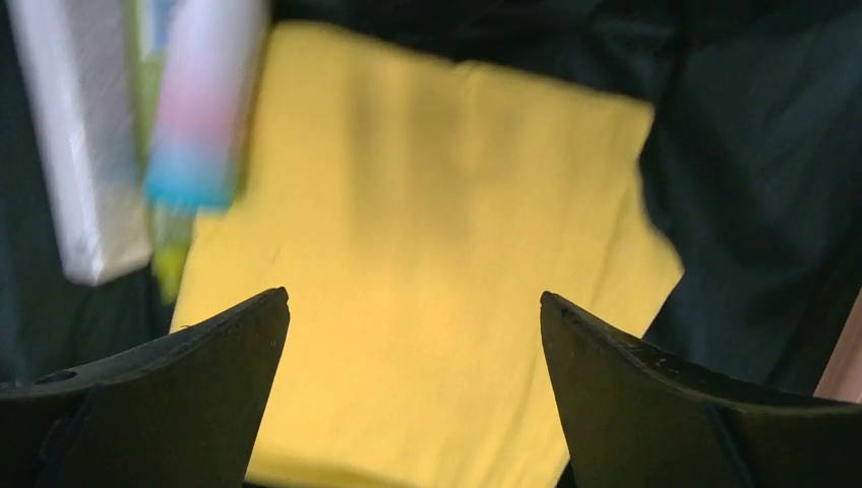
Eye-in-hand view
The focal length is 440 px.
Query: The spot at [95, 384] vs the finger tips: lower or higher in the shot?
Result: The spot at [95, 384] is lower in the shot.
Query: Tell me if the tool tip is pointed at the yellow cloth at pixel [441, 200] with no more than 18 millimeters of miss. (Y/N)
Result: N.
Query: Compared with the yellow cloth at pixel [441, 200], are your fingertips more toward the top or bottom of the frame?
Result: The fingertips are nearer the bottom of the frame than the yellow cloth at pixel [441, 200].
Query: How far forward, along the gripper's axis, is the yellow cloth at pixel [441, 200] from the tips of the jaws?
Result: About 3.6 inches, forward only.
